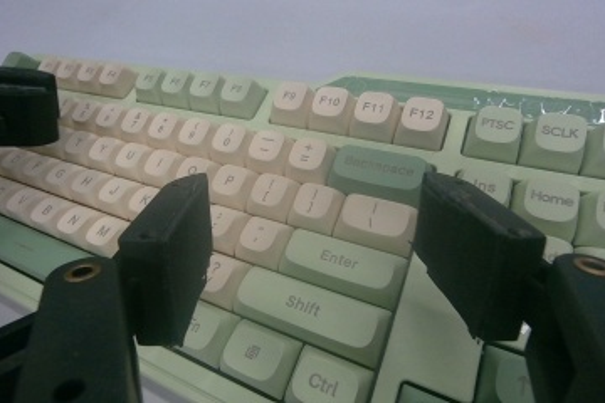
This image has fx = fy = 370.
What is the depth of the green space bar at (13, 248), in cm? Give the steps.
Actual size ~ 1.8 cm
Opposite edges: (6, 264), (23, 226)
Size in the image = sqrt((23 - 6)**2 + (264 - 226)**2) = 42 px
Depth = focal length * actual size / size in the image = 370 * 1.8 / 42 = 15.9 cm
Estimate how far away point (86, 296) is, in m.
0.062
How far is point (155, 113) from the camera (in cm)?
18.4
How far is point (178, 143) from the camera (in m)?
0.169
